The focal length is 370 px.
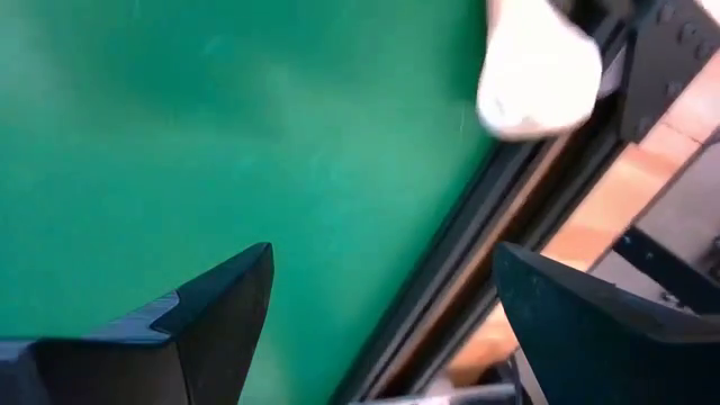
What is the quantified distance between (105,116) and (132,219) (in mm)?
47

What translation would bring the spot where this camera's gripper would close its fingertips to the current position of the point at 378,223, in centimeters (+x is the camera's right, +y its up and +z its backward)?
(0.1, 0.7, -9.9)

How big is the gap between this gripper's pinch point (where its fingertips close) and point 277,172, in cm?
8.3

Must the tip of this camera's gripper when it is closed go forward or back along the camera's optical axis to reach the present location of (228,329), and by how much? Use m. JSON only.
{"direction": "back", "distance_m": 0.034}

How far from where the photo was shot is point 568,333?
77 millimetres

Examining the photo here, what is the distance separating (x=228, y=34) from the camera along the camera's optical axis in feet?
0.430

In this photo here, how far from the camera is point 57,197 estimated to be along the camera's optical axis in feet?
0.463

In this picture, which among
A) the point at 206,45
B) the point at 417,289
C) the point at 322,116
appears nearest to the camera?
the point at 206,45

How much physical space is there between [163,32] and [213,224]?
0.084 m

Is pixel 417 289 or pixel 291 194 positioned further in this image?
pixel 417 289

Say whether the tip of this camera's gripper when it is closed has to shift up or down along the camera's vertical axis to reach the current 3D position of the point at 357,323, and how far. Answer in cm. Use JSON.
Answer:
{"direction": "down", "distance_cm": 6.6}

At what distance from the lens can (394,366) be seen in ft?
0.906

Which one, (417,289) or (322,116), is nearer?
(322,116)

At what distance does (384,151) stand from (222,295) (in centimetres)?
12.5

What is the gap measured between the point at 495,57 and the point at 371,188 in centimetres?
8.4

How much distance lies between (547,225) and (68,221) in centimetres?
26.1

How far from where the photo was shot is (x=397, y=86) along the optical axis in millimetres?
165

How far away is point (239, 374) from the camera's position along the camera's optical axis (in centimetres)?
8.2

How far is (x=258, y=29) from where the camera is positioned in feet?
0.438

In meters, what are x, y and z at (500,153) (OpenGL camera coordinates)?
(0.078, 0.027, -0.199)

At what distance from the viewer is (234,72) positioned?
0.455ft

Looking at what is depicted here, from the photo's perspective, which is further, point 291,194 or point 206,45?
point 291,194

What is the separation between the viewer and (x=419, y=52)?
159mm

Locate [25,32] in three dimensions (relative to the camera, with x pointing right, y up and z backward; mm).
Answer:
(-102, 52, -112)

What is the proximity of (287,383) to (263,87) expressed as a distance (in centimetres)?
21.5

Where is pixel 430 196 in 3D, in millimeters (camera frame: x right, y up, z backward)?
(42, 4, -210)

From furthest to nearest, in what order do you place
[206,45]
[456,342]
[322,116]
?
[456,342] > [322,116] > [206,45]
